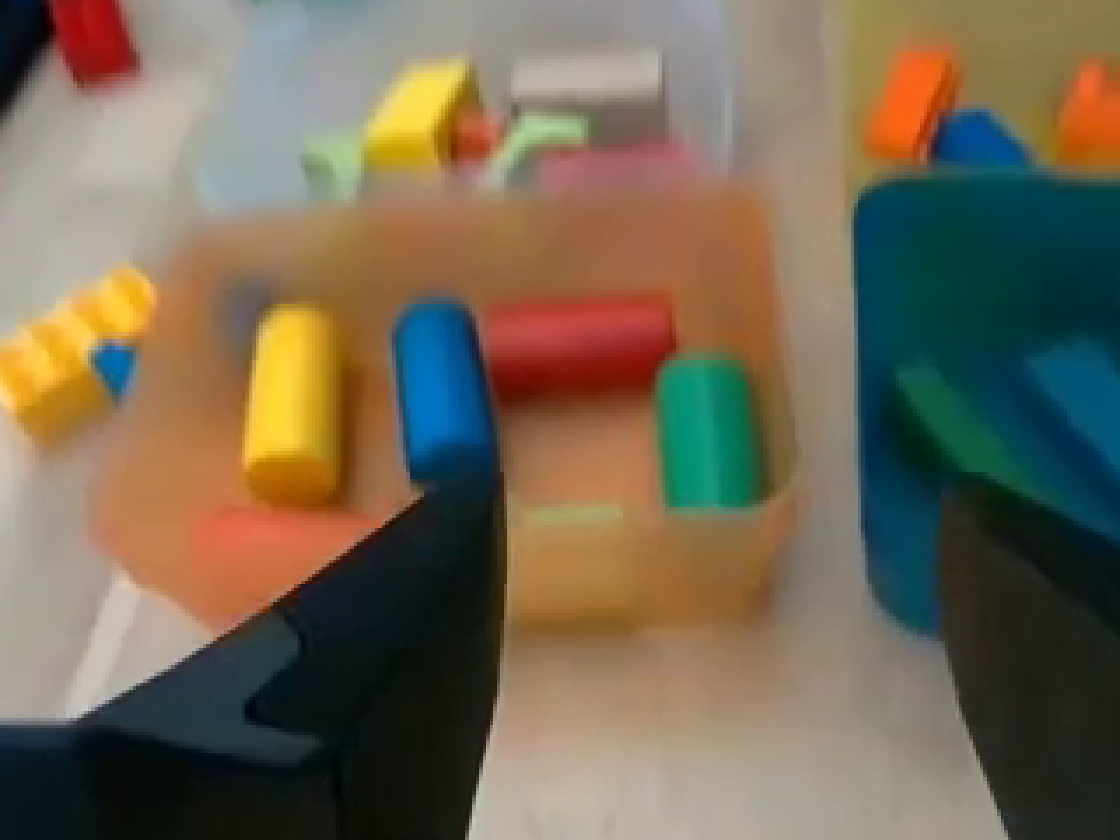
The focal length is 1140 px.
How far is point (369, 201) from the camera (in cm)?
36.7
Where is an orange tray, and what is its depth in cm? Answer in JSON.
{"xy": [621, 561], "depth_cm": 29.4}
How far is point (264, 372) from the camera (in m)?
0.367
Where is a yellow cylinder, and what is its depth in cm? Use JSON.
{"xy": [292, 411], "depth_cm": 35.5}
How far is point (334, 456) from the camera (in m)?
0.356
